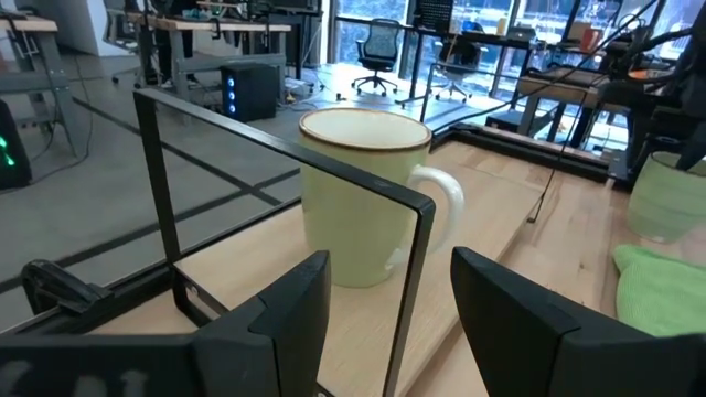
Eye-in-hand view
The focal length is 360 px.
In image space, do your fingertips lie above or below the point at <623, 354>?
above
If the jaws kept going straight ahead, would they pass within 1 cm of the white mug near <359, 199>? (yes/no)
no
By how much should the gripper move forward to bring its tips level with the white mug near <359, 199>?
12.9 cm
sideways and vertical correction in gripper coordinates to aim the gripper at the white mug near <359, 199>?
left 0.9 cm, down 2.5 cm
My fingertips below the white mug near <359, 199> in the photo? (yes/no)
yes
